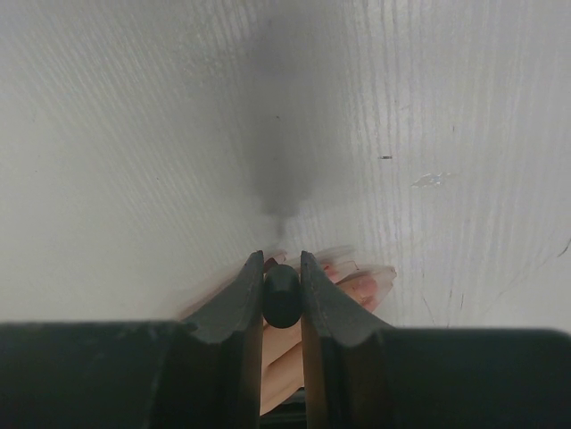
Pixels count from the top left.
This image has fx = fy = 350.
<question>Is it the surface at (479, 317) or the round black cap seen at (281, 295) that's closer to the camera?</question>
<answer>The round black cap seen at (281, 295).</answer>
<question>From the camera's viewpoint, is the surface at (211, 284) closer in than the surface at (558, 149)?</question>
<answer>No.</answer>
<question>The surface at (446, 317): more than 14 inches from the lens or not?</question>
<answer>No.</answer>
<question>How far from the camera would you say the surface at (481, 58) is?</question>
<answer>4.7 inches.</answer>
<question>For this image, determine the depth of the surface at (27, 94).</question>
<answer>5.3 inches.</answer>
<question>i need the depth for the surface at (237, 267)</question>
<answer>7.4 inches.</answer>
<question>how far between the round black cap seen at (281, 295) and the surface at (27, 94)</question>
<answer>4.9 inches.</answer>
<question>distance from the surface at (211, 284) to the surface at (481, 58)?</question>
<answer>6.4 inches.</answer>
